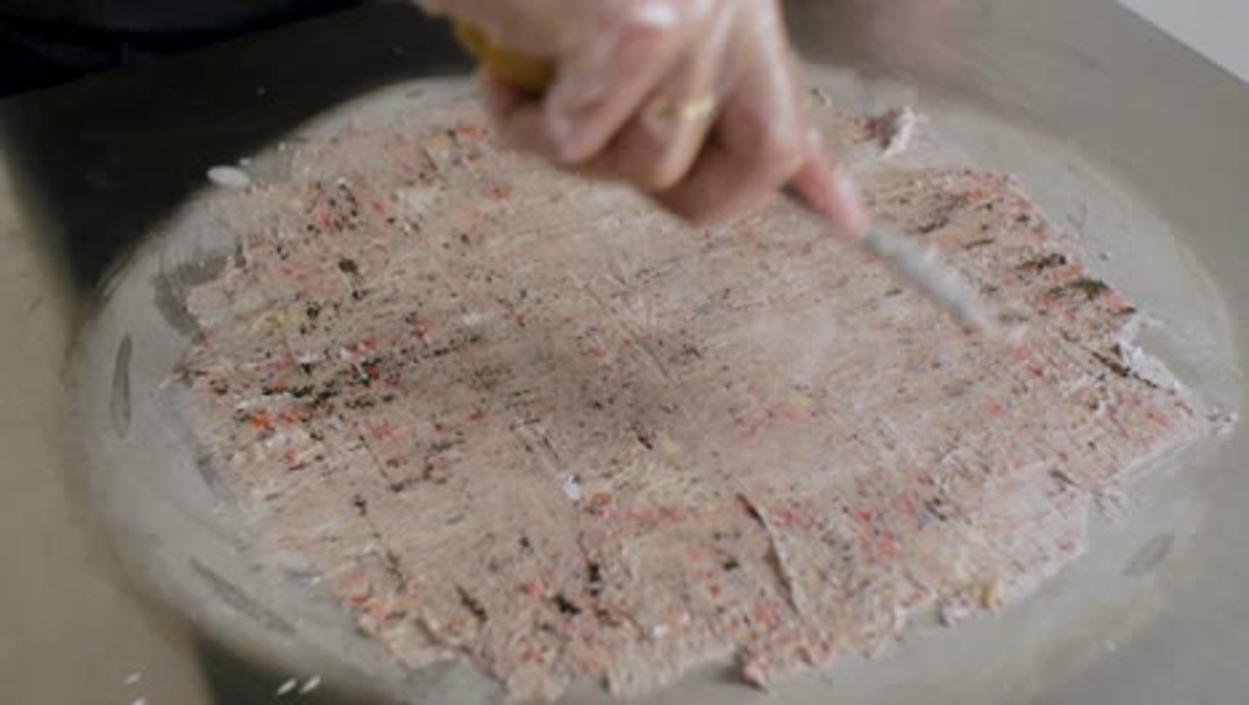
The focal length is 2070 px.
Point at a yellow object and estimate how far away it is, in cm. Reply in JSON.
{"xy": [505, 60], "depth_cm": 56.8}
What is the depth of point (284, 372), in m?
0.683
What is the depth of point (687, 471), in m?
0.660
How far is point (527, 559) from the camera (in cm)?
62.7
